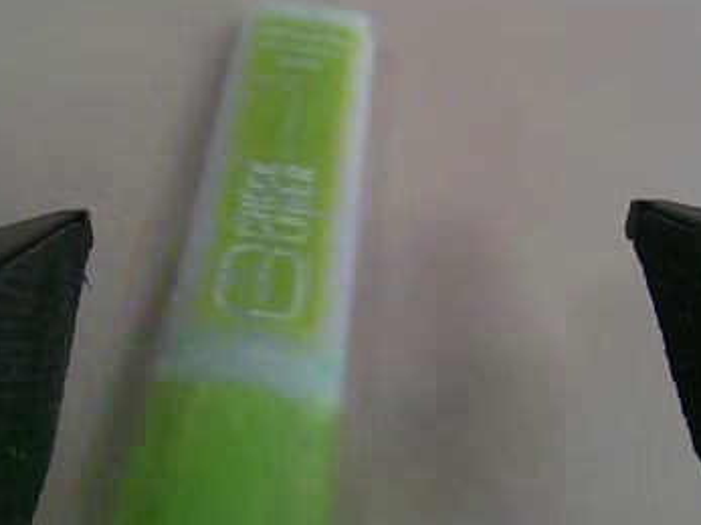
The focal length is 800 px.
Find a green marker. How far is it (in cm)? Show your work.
Position in the image: (247, 412)
Endpoints: (158, 334), (347, 355)
Apparent size = sqrt((347 - 158)**2 + (355 - 334)**2) = 190 px
Real size ~ 2.7 cm
Distance from the camera = focal length * real size / apparent size = 800 * 2.7 / 190 = 11.4 cm
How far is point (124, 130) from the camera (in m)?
0.152
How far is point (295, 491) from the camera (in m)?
0.101
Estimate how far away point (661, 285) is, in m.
0.095
